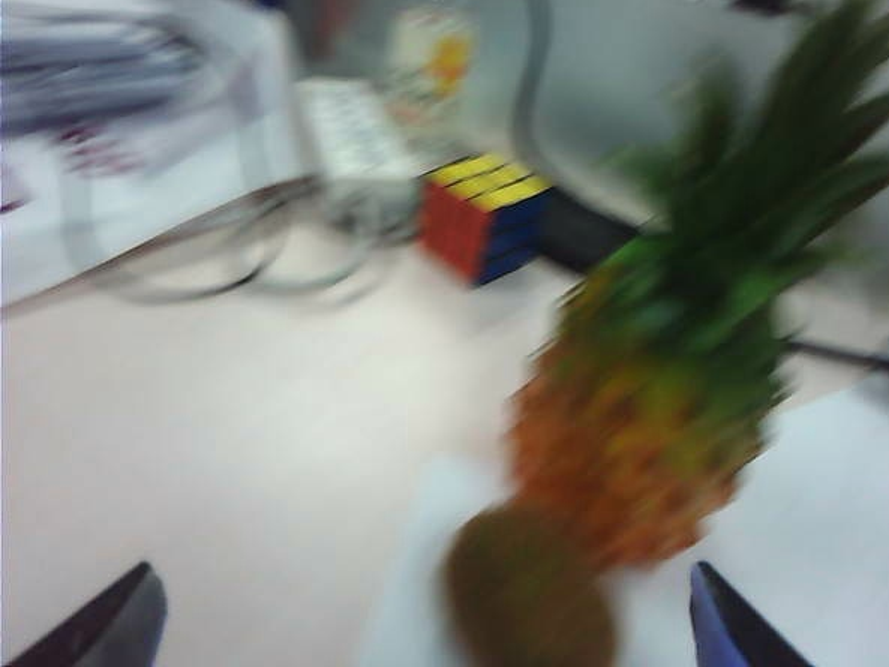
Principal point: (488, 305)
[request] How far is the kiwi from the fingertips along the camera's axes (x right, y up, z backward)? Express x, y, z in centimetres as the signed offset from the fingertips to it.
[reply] (2.1, -5.6, -11.9)
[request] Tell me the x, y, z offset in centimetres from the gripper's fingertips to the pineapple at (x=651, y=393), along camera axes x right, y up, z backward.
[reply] (6.4, 0.7, -13.5)
